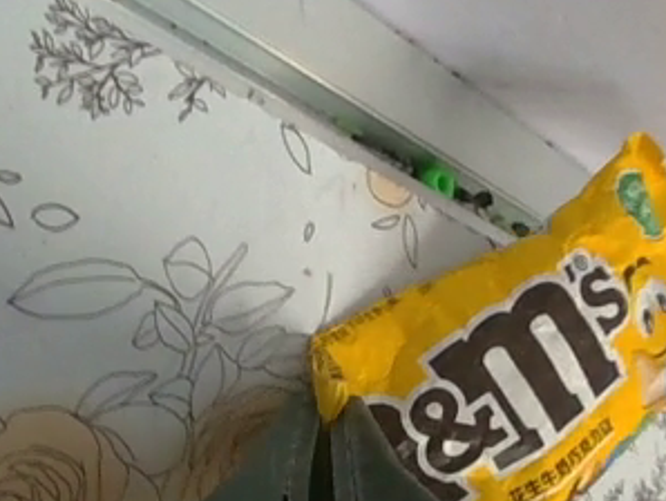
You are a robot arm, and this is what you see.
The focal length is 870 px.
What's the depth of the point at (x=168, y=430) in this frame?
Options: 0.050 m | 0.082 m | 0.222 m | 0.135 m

0.135 m

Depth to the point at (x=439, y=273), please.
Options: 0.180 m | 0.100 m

0.180 m

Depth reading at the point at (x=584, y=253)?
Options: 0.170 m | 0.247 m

0.170 m

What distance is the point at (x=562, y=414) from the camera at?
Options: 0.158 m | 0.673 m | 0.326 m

0.158 m

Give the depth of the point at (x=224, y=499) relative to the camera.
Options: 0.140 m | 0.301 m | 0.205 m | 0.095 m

0.095 m

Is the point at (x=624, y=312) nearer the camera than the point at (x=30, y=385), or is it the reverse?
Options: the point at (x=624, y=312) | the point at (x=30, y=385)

the point at (x=30, y=385)

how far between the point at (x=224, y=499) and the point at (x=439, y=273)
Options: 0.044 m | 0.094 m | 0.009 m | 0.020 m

0.094 m

